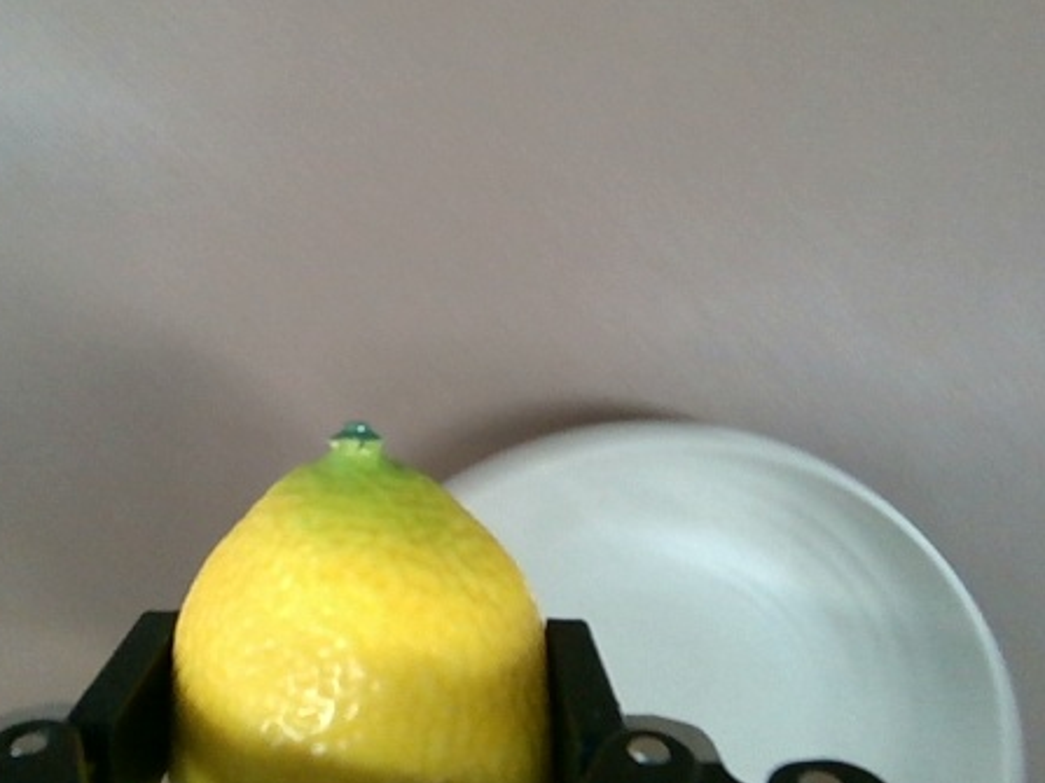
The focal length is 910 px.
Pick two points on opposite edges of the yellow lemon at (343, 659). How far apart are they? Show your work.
Real span ≈ 5.7 cm
Opposite edges: (174, 659), (545, 659)
Apparent span = 545 − 174 = 371 px
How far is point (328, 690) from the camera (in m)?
0.124
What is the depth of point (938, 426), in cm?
25.1
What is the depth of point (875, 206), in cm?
24.5
